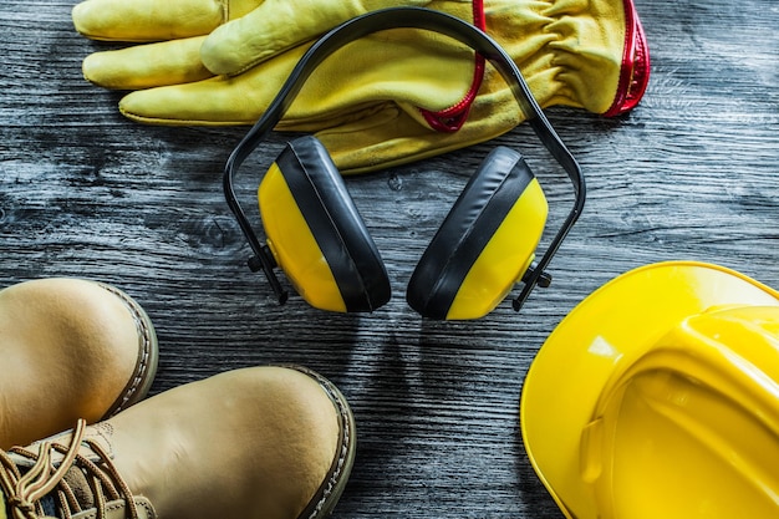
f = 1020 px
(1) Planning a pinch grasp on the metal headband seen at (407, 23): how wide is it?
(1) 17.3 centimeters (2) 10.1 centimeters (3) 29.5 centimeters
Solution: 1
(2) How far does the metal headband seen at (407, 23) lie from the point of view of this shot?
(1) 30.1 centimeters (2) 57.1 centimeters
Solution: 2
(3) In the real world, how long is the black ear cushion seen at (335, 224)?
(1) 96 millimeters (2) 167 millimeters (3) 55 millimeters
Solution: 1
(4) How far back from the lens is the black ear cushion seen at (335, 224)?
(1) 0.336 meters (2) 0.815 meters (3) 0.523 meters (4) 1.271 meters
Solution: 3
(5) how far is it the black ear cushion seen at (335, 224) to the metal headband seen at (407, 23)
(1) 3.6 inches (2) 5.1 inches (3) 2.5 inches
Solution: 2
